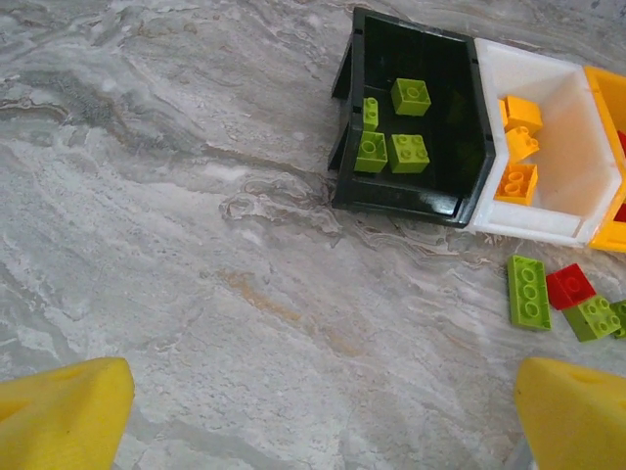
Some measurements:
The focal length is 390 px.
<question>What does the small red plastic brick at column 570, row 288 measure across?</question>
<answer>0.037 m wide.</answer>
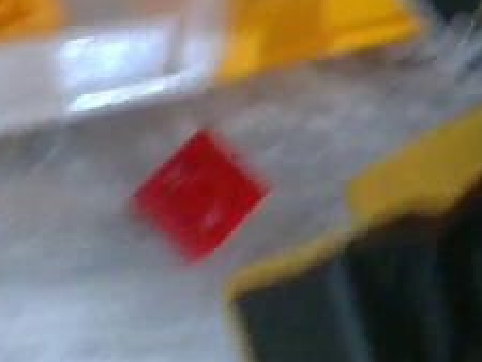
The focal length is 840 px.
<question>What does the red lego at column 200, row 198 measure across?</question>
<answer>0.035 m wide.</answer>
